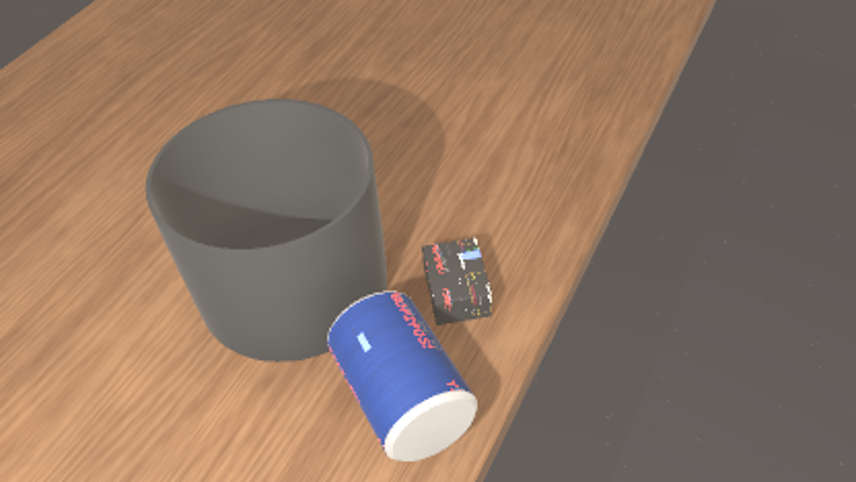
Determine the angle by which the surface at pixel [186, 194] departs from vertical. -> 0 deg
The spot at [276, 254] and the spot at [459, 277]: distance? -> 17 cm
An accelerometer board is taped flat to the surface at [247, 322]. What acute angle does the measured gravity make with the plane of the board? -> 1 deg
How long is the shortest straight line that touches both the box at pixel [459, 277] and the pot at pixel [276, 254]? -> 3 cm
